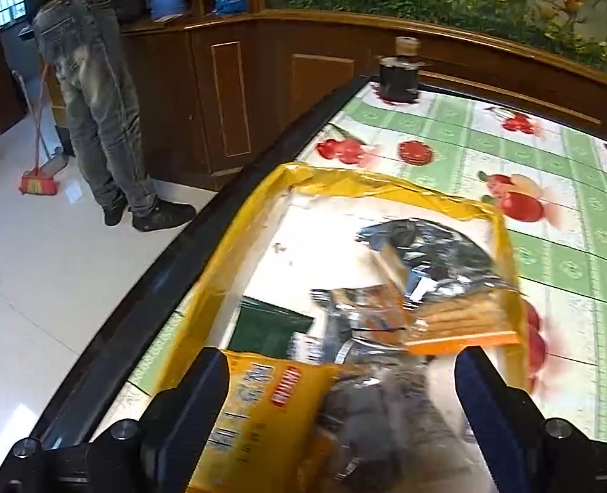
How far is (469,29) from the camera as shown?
1.001 meters

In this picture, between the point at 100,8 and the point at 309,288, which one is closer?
the point at 309,288

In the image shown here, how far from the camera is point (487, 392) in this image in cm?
8.4

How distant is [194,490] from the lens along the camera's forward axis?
12.9 centimetres

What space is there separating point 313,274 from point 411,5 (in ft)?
3.777

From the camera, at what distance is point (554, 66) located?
0.905 metres

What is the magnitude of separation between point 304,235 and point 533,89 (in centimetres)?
112.3

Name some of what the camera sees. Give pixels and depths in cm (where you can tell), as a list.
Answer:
- orange-edged biscuit pack (456, 323): 19.7 cm
- silver foil packet (420, 253): 20.9 cm
- yellow-rimmed clear bag (261, 217)
- orange packet (247, 462): 13.7 cm
- tabletop (604, 242): 29.6 cm

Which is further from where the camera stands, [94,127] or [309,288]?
[94,127]

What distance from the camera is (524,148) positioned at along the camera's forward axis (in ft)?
1.392

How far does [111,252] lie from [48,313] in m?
0.369

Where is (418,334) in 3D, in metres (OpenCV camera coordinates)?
(0.062, 0.048, 0.195)

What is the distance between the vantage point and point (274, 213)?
0.301 metres

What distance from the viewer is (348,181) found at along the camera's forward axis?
0.991 ft

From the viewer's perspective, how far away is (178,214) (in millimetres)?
1502

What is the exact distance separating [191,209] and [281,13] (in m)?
0.853

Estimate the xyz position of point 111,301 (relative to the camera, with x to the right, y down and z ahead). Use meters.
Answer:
(-0.699, 0.194, 1.240)

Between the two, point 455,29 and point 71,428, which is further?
point 455,29
